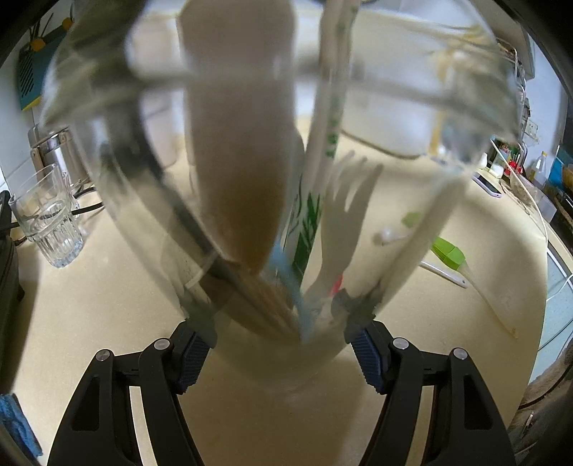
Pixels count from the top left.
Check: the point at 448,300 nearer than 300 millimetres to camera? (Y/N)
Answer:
Y
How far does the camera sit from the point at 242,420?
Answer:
approx. 105 millimetres
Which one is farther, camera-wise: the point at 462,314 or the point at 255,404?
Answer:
the point at 462,314
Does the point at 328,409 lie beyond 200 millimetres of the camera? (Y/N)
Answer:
N
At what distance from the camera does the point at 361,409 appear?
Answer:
approx. 109 millimetres
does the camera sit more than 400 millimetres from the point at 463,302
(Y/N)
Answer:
N
